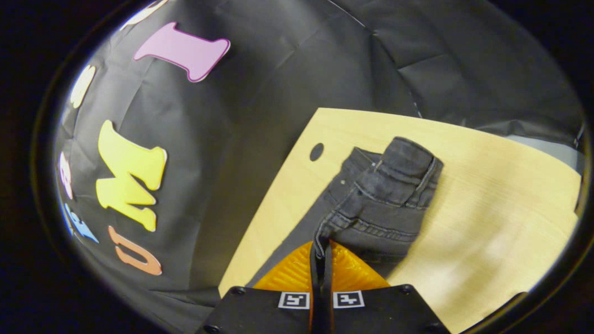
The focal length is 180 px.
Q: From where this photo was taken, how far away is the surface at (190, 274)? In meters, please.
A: 0.547
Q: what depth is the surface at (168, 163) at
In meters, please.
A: 0.429
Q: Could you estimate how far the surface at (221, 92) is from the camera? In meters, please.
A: 0.428
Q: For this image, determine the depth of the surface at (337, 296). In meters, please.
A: 0.057
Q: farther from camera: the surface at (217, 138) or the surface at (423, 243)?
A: surface at (217, 138)
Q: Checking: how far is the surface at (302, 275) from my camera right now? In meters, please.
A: 0.086
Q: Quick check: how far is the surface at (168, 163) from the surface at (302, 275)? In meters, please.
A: 0.521
